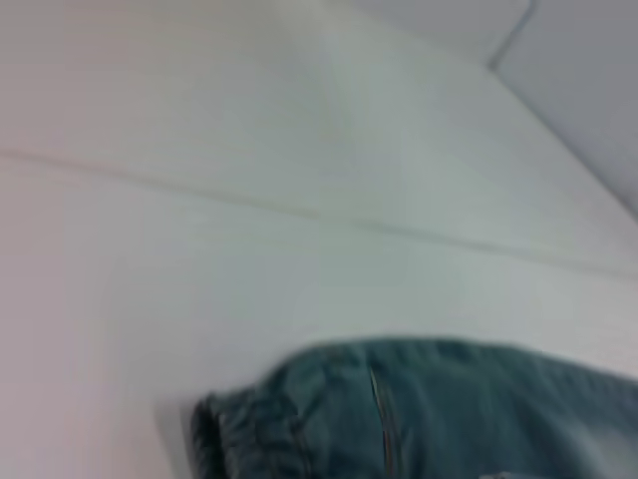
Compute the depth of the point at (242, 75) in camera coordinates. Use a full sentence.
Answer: The z-distance from the camera to the point at (242, 75) is 580 millimeters.
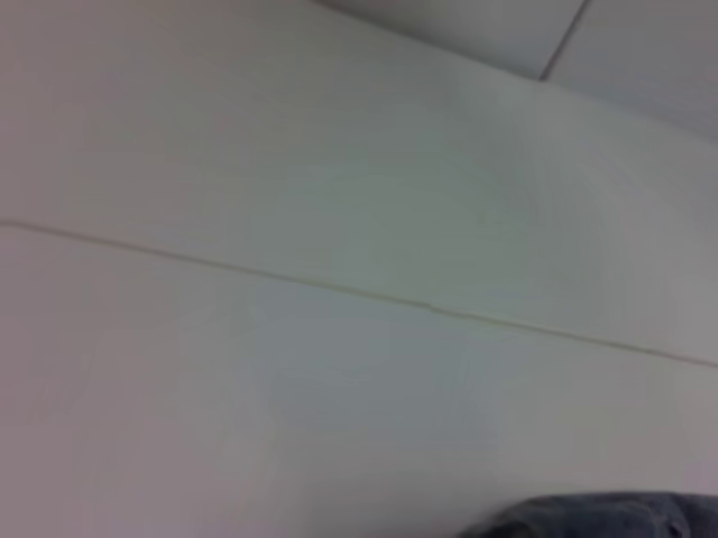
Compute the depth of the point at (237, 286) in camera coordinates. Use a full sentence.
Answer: The z-distance from the camera to the point at (237, 286) is 332 millimeters.
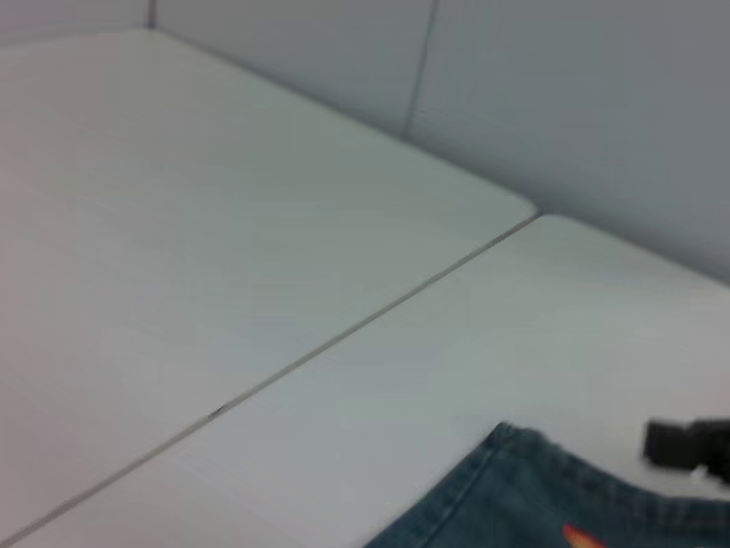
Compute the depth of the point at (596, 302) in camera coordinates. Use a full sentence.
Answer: The z-distance from the camera to the point at (596, 302) is 696 millimeters.
